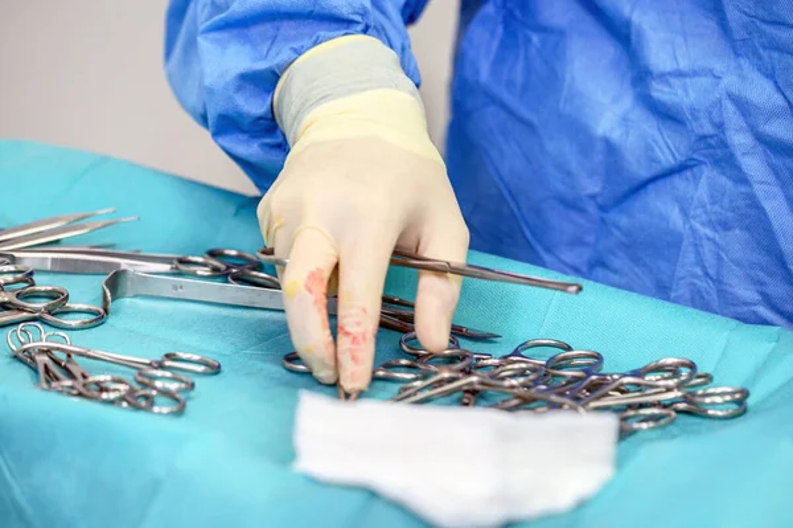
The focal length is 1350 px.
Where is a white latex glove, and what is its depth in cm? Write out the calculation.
Position in the image: (356, 209)
Edges: (348, 37), (364, 389)
Span in pixels = √((364 − 348)² + (389 − 37)²) = 352 px
True span ≈ 17.0 cm
Depth = focal length × true span ÷ span in pixels = 1350 × 17.0 ÷ 352 = 65.2 cm
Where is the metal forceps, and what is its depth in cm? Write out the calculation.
Position in the image: (450, 269)
Edges: (259, 250), (582, 287)
Span in pixels = √((582 − 259)² + (287 − 250)²) = 325 px
True span ≈ 15.5 cm
Depth = focal length × true span ÷ span in pixels = 1350 × 15.5 ÷ 325 = 64.4 cm
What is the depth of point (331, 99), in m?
0.714
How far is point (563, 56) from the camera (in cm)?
81.2
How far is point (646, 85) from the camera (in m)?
0.765
